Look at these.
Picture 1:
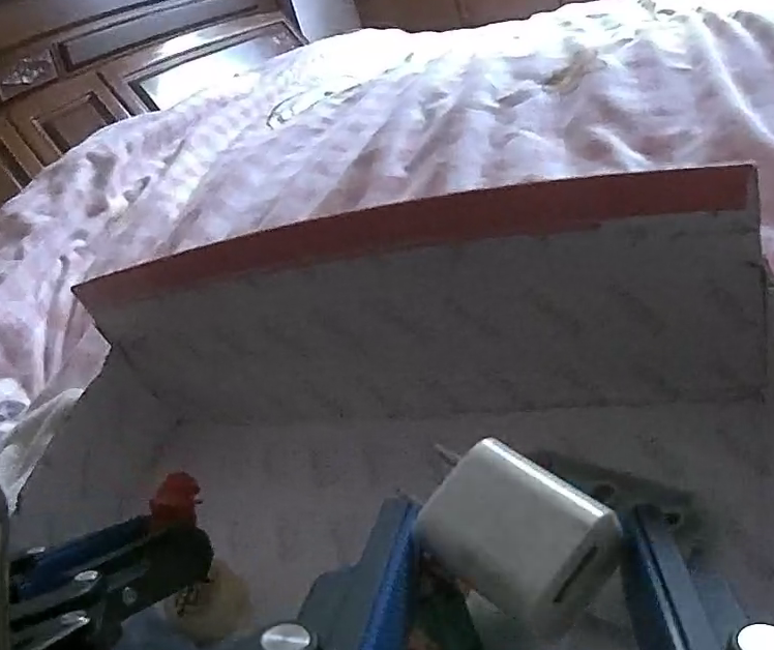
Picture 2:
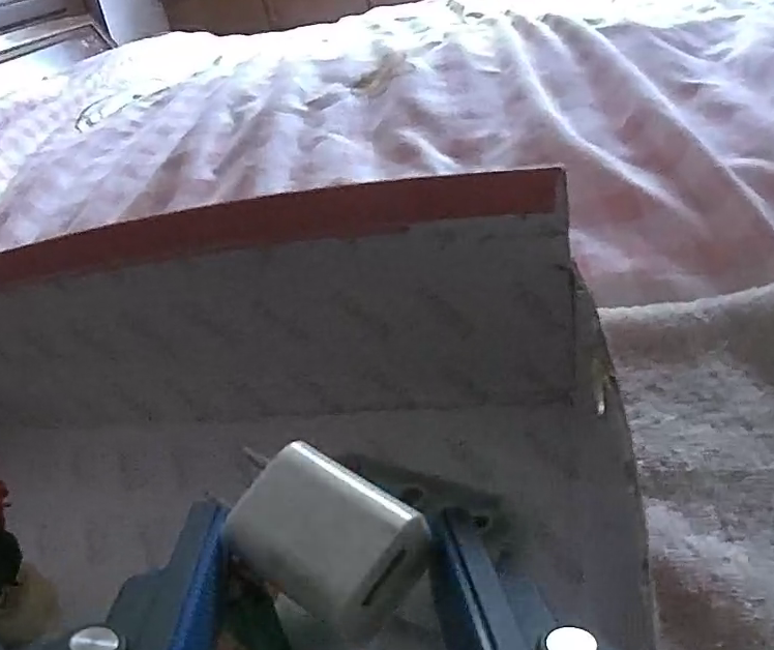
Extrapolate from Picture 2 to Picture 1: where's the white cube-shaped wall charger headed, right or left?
right
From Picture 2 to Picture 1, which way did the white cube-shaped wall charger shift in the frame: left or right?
right
